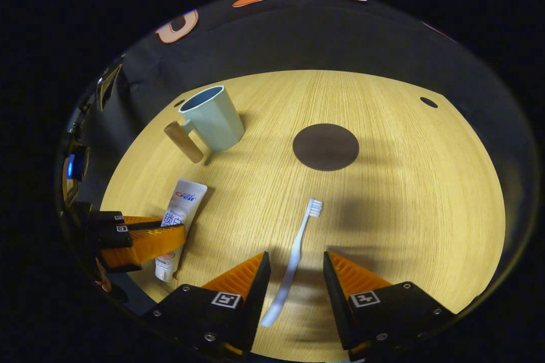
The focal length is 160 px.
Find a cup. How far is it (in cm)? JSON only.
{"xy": [208, 111], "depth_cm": 15.9}
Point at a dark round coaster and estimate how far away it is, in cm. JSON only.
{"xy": [325, 142], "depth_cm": 20.5}
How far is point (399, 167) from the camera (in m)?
0.177
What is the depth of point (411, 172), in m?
0.172
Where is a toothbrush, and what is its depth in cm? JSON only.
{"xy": [314, 208], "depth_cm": 16.4}
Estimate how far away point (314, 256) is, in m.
0.142
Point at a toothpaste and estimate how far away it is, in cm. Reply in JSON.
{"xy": [190, 190], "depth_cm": 16.8}
